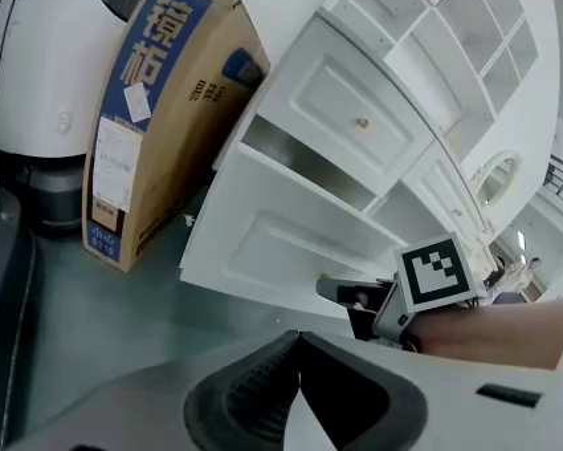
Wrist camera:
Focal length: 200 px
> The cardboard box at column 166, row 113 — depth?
Maybe 28.5 cm.
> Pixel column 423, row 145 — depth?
Maybe 41.5 cm.
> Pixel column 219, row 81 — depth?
Maybe 35.7 cm.
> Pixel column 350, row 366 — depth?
Maybe 6.3 cm.
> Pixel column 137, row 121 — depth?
Maybe 28.4 cm.
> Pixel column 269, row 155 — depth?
Maybe 42.6 cm.
